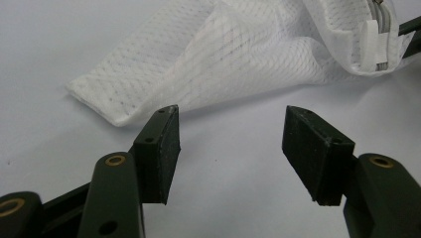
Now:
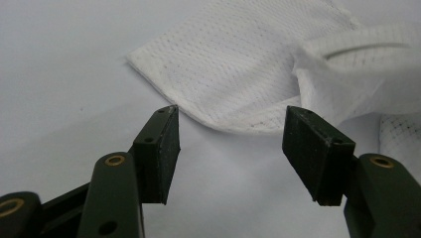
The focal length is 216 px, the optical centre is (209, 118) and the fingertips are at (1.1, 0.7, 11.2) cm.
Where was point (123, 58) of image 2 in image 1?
[63, 87]
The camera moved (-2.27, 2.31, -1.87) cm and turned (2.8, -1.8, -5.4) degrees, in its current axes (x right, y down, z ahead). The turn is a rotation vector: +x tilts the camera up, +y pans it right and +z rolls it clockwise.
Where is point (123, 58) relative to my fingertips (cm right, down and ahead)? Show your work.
Same point in image 1: (63, 87)
Lens distortion: small
Without the rotation = (63, 87) rotated by (-2.8, 1.8, 5.4) degrees = (77, 85)
Shift in x = 77 - 123 = -46 px
Pixels from centre = 77 - 209 = -132 px
Depth = (focal length * move right - pixels from centre * move ahead) / shift = (216 * (-2.27) - (-132) * (-1.87)) / (-46) = (-490.32 - 246.84) / (-46) = -737.16 / (-46) = 16.0 cm
Right of the camera = (x - centre x) * depth / focal length = (123 - 209) * 16.0 / 216 = -6.4 cm
Down from the camera = (y - centre y) * depth / focal length = (58 - 118) * 16.0 / 216 = -4.4 cm
From the fingertips = (right, down, depth) - fingertips = (-6.4, -4.4, 16.0) - (1.1, 0.7, 11.2) = (-7.5, -5.1, 4.8) cm
Would closing now pinch that exact spot? no
